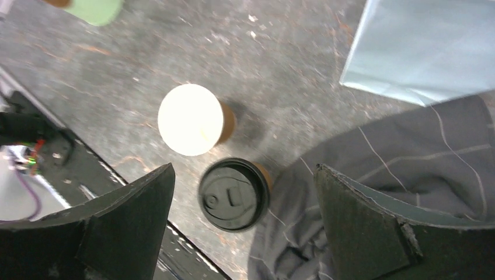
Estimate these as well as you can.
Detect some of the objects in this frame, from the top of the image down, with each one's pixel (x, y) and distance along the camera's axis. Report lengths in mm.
- white paper cup: [191, 121], 313 mm
- dark gray cloth: [441, 157], 295 mm
- paper cup with black lid: [234, 192], 291 mm

